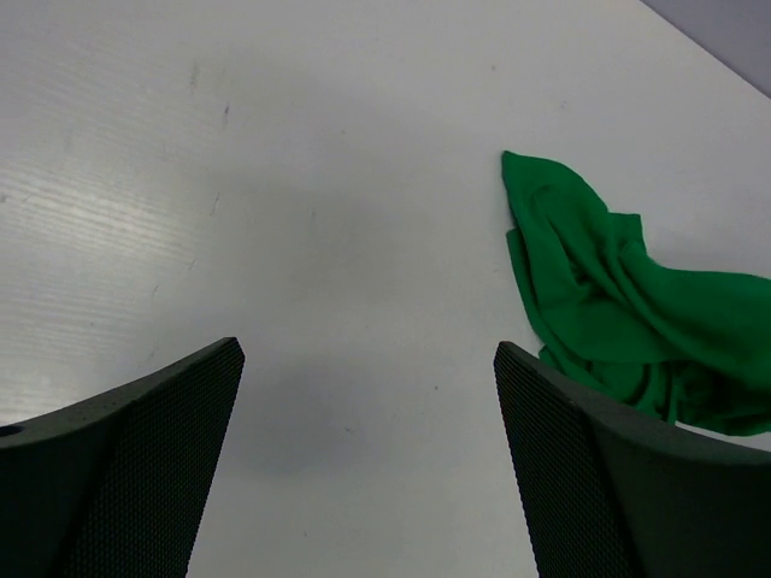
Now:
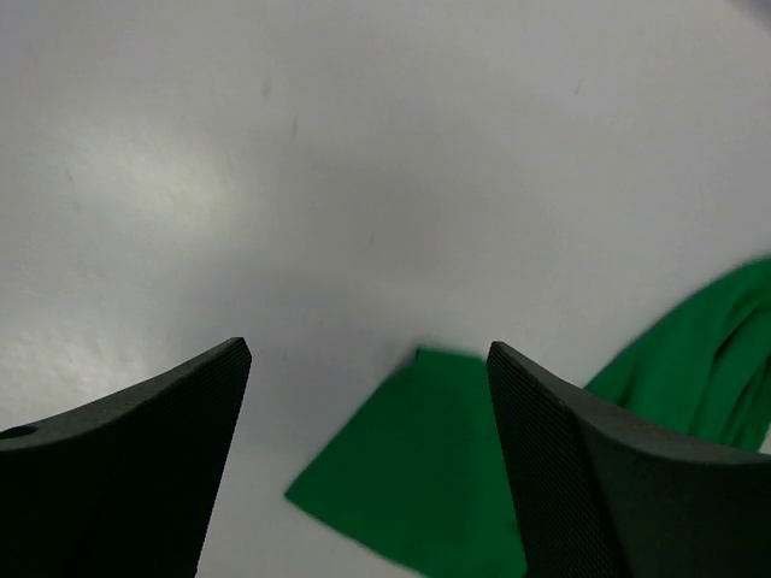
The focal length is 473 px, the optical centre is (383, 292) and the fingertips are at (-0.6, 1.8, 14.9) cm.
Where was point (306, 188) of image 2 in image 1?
[247, 210]
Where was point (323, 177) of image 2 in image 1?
[262, 199]
